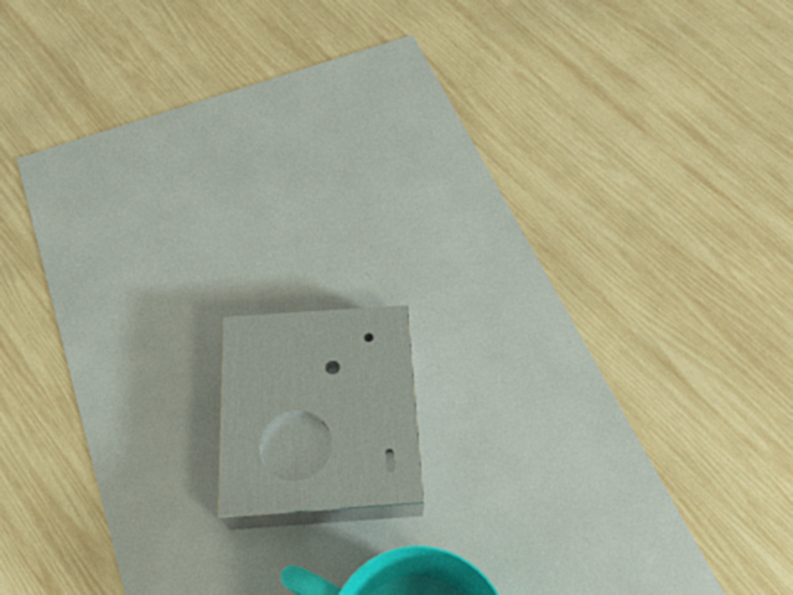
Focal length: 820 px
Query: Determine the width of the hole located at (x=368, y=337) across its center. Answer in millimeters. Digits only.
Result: 5
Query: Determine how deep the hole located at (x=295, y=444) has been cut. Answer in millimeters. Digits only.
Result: 7
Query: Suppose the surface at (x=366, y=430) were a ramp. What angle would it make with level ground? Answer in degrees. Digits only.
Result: 0
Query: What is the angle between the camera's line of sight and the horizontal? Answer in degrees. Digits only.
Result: 64
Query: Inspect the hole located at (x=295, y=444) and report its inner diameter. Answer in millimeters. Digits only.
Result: 37
